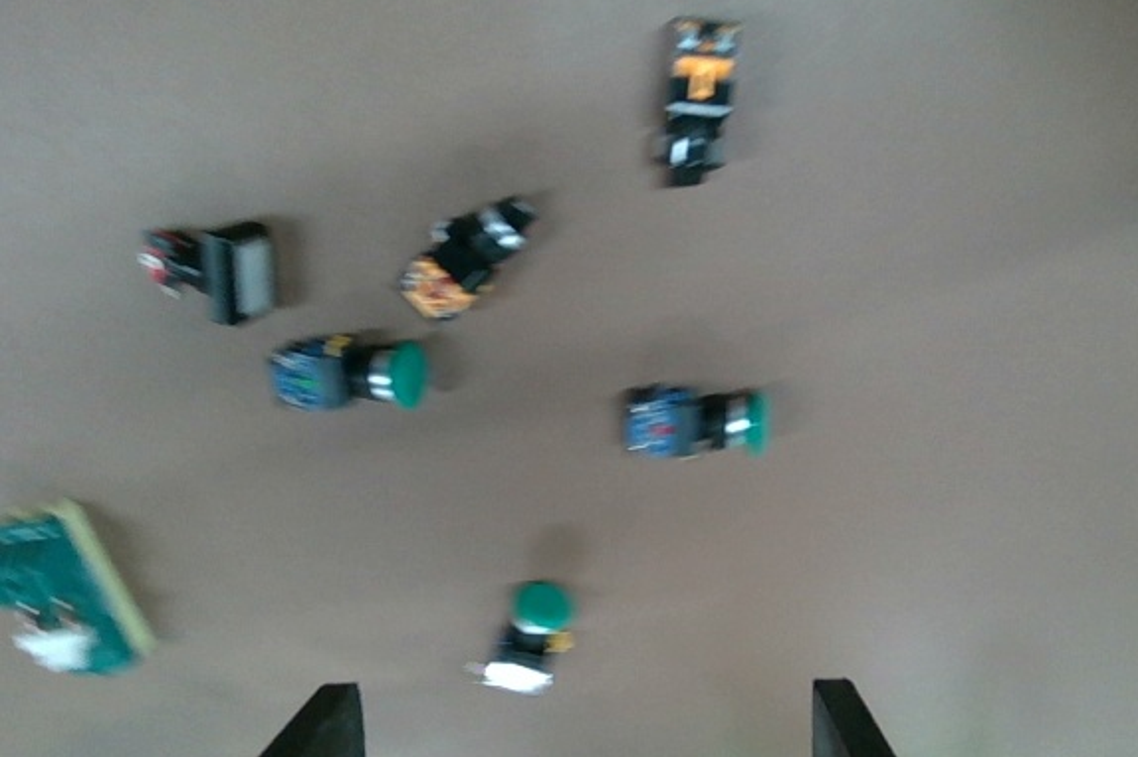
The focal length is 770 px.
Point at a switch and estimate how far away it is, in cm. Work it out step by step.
Location: (70, 613)
Opposite edges: (14, 514), (104, 673)
Span in pixels = sqrt((104 - 14)^2 + (673 - 514)^2) = 183 px
Actual span ≈ 12.2 cm
Depth = focal length * actual span / span in pixels = 770 * 12.2 / 183 = 51.3 cm
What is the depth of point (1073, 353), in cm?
44.6
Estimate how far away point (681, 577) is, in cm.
51.8
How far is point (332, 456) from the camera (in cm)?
47.8
